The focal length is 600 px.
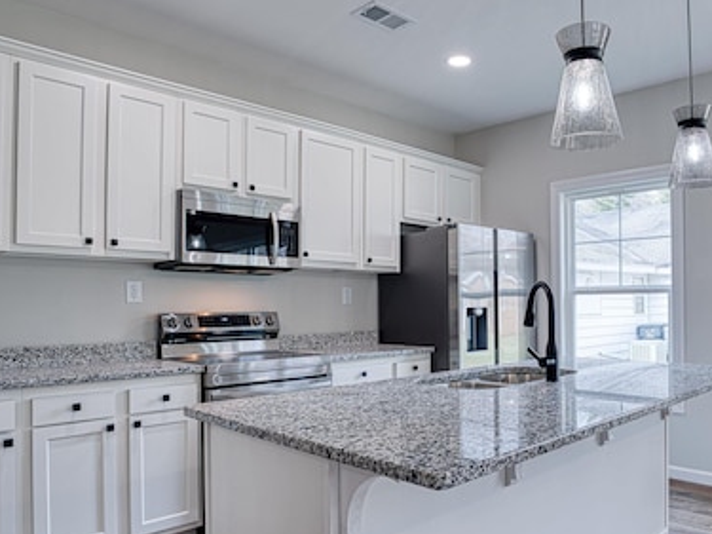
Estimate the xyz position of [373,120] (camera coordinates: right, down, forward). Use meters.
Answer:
(0.15, -1.10, 4.61)

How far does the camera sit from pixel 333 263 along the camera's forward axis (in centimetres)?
394

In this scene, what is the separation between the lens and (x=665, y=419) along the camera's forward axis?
2566mm

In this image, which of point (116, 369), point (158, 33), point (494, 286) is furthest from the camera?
point (494, 286)

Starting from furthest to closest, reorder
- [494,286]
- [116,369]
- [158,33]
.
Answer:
1. [494,286]
2. [158,33]
3. [116,369]

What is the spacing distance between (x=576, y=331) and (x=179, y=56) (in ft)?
10.5

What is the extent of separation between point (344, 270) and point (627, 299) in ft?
6.56

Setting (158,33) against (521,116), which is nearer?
(158,33)

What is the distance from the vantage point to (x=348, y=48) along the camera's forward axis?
3.56 metres

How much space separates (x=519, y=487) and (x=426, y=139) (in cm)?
362

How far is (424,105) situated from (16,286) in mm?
2835

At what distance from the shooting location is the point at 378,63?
376 centimetres

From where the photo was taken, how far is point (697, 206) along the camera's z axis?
11.6 feet

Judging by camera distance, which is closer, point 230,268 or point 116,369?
point 116,369

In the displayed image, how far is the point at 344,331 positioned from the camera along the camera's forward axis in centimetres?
431

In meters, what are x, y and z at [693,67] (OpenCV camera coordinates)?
(2.12, -1.26, 3.53)

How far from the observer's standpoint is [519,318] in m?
4.28

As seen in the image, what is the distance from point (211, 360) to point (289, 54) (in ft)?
5.99

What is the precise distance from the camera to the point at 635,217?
3950mm

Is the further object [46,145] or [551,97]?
[551,97]

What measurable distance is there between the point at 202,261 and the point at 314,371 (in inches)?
32.8

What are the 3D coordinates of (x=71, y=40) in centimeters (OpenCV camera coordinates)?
(-139, -112, 333)

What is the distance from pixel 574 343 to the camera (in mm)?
4274
